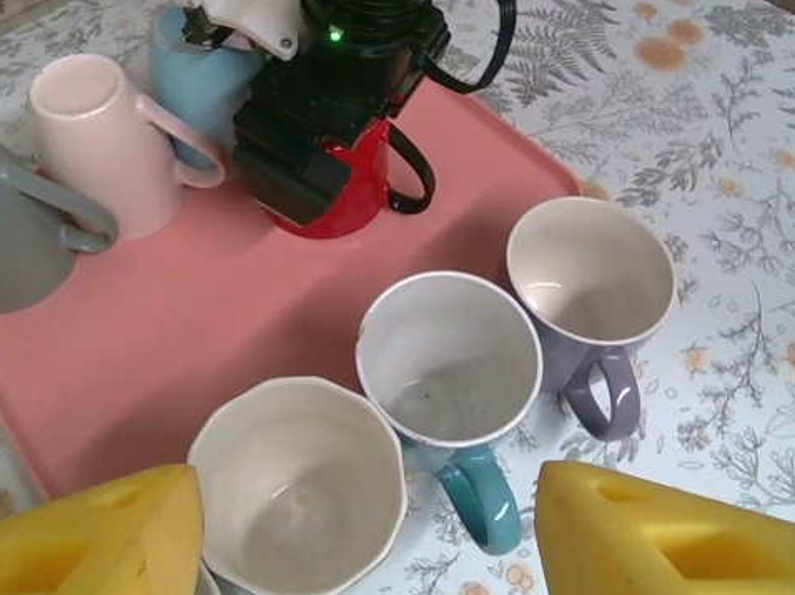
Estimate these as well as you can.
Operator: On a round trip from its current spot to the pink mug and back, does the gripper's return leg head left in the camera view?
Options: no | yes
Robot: no
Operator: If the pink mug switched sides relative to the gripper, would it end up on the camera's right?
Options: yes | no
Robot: yes
